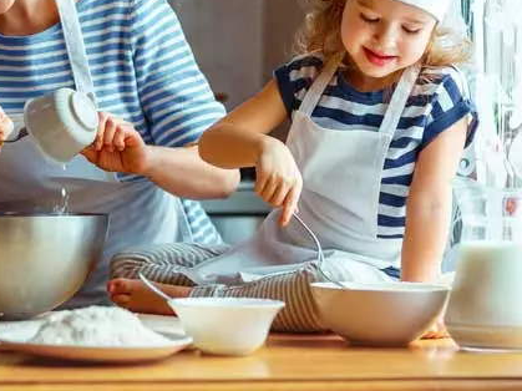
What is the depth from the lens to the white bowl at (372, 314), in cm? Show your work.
Edges: (314, 300), (447, 300)
Actual size across the view ≈ 15.6 cm
Apparent size = 447 − 314 = 133 px
Focal length ≈ 1860 px
Distance from the camera = focal length × actual size / apparent size = 1860 × 15.6 / 133 = 218.2 cm
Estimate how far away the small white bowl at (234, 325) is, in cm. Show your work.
Edges: (170, 305), (284, 305)
Actual size across the view ≈ 12.6 cm
Apparent size = 284 − 170 = 114 px
Distance from the camera = focal length × actual size / apparent size = 1860 × 12.6 / 114 = 205.6 cm
